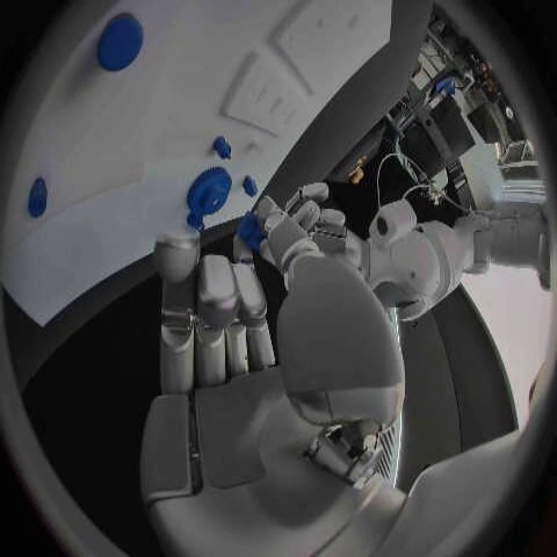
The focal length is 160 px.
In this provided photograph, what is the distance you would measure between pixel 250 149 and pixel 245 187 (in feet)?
0.178

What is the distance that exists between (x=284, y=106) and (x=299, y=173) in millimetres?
252

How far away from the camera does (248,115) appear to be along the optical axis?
0.120 m

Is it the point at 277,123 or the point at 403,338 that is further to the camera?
the point at 403,338

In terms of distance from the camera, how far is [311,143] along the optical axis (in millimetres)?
275

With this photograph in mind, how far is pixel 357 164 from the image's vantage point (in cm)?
124.7

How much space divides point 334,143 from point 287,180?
0.165 metres

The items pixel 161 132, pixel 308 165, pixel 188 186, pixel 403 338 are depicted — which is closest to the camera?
pixel 161 132

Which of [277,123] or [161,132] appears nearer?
[161,132]

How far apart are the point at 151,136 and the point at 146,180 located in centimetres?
3.6

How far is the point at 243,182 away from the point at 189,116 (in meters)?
0.138

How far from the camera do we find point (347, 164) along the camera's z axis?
111.9cm

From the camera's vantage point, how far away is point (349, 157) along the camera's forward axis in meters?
1.085

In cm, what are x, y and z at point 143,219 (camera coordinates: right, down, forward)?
(-13.8, -4.9, 12.7)

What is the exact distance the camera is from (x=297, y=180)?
0.403 meters

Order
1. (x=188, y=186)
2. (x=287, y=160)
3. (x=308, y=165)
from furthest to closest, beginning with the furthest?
1. (x=308, y=165)
2. (x=287, y=160)
3. (x=188, y=186)

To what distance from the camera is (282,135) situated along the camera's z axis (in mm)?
188

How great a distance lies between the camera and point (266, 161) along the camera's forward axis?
8.72 inches

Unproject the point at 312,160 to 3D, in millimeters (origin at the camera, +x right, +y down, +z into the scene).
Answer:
(101, -242, 357)

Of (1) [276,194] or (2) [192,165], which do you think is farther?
(1) [276,194]

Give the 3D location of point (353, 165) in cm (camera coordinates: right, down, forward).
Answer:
(73.9, -83.4, 120.8)

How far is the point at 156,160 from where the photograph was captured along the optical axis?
0.095 meters

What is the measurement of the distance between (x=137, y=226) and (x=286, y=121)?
0.200 meters
